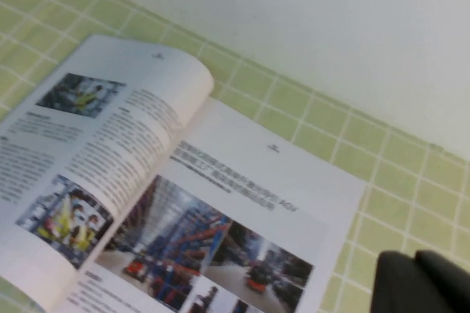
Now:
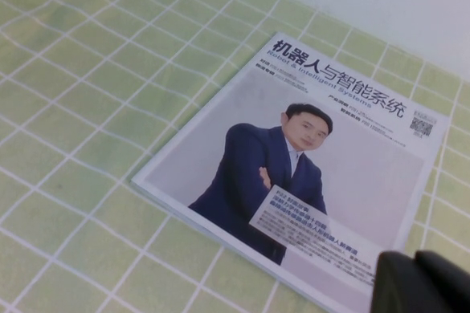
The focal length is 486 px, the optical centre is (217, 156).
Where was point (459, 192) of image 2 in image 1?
[368, 268]
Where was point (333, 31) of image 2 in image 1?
[259, 79]
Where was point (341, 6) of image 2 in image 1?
[268, 51]
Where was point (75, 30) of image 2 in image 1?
out of view
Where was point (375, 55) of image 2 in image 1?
[302, 105]
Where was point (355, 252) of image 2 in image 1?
out of view
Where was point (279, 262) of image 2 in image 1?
out of view
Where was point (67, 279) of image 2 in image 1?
out of view
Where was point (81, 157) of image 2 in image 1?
out of view
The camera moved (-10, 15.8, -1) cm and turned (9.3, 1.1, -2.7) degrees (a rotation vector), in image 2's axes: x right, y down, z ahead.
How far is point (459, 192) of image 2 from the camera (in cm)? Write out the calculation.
Match in image 1: (368, 268)
Lens distortion: small
Without the rotation = (368, 268) rotated by (-9.3, -1.1, 2.7) degrees = (358, 361)
Disparity in y = 361 - 192 = 169 px
Pixels from centre = 361 - 156 = 205 px
Depth = (focal length · move down - pixels from centre · move ahead) / disparity = (486 · 15.8 - 205 · (-1)) / 169 = (7678.8 - (-205)) / 169 = 7883.8 / 169 = 46.6 cm
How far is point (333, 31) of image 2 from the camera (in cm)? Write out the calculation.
Match in image 1: (259, 79)
Lens distortion: small
Without the rotation = (259, 79) rotated by (-9.3, -1.1, 2.7) degrees = (251, 160)
Disparity in y = 160 - 31 = 129 px
Pixels from centre = 160 - 156 = 4 px
Depth = (focal length · move down - pixels from centre · move ahead) / disparity = (486 · 15.8 - 4 · (-1)) / 129 = (7678.8 - (-4)) / 129 = 7682.8 / 129 = 59.6 cm
